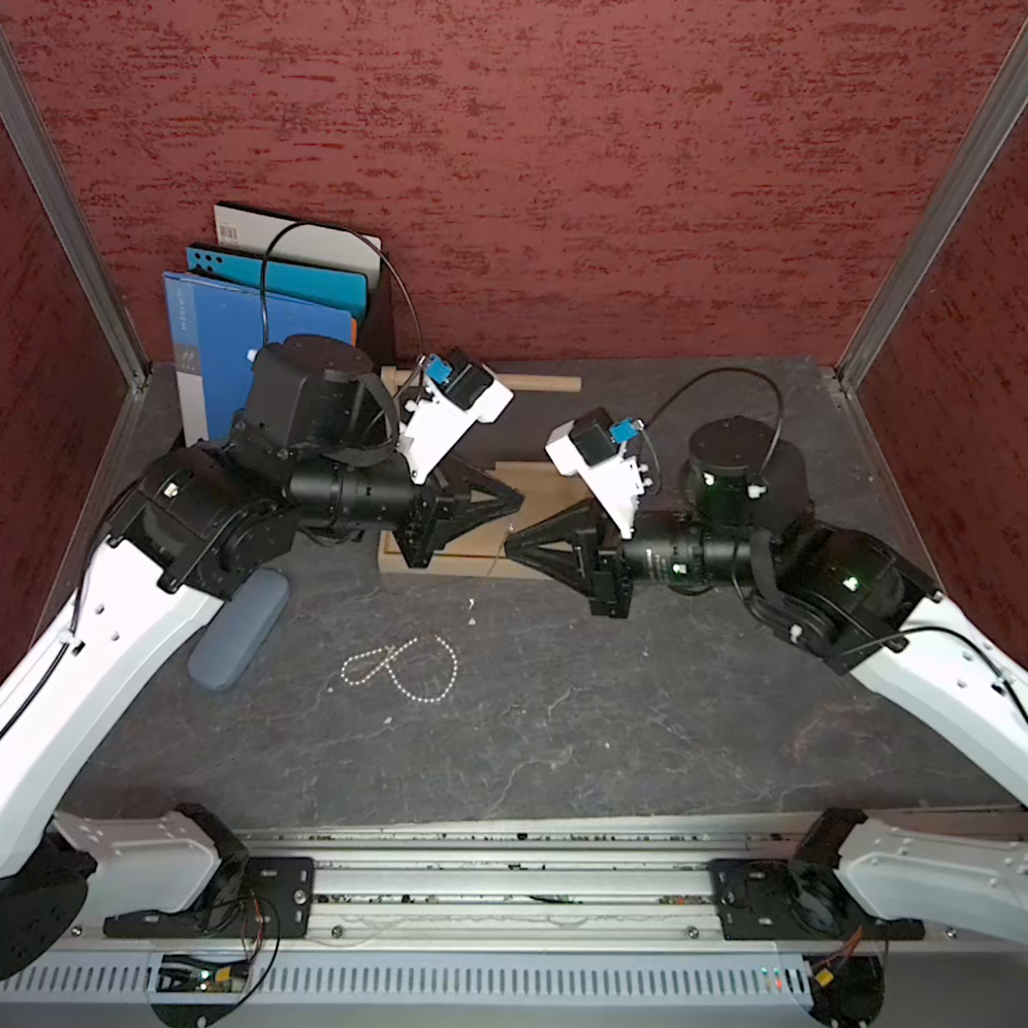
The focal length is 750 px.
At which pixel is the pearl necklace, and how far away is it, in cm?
(425, 670), 91.2 cm
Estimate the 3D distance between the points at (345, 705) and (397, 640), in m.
0.100
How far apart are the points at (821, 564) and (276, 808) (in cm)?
62.8
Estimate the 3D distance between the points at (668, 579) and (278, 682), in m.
0.547
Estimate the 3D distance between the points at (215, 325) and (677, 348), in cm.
73.9
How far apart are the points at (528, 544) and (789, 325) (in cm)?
81.6
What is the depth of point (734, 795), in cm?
82.5
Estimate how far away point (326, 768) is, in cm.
83.8
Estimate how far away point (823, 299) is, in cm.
117.5
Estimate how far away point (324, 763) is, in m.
0.841
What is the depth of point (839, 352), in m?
1.249
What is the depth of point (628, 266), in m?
1.114
